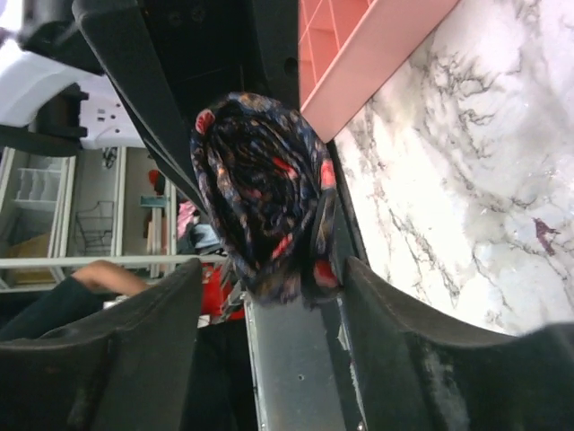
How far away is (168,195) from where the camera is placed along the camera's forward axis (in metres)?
2.39

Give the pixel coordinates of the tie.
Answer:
(261,189)

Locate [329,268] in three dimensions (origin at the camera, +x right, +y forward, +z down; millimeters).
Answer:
(14, 127, 18)

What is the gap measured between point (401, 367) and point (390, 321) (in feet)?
0.03

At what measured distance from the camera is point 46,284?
7.004ft

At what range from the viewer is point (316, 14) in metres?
0.43

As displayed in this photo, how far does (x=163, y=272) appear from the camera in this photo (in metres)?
2.25

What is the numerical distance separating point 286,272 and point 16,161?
2.70 meters

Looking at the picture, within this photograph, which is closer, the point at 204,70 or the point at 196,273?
the point at 196,273

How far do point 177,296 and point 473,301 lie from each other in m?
0.27

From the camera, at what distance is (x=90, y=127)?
43.1 centimetres

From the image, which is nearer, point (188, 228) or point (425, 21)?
point (425, 21)

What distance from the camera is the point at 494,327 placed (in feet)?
0.92

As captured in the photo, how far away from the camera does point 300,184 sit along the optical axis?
0.482ft

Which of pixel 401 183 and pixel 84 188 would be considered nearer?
pixel 401 183

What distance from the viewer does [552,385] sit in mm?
38

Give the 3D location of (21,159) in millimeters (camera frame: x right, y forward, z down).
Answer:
(-1702, 2206, -367)
